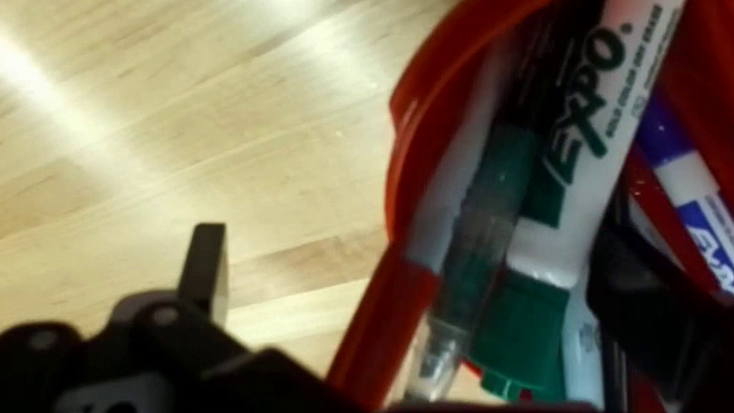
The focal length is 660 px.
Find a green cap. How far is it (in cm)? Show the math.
Position in the image: (518, 331)
Edge pixels: (505, 377), (537, 280)
Size in the image = √((537 - 505)² + (377 - 280)²) = 102 px
Real size ≈ 2.4 cm
Depth = focal length · real size / size in the image = 660 · 2.4 / 102 = 15.5 cm
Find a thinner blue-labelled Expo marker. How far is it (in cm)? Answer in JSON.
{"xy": [675, 160], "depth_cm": 16.5}
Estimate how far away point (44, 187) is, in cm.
29.2
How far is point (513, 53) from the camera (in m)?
0.159
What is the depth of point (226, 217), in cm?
27.7
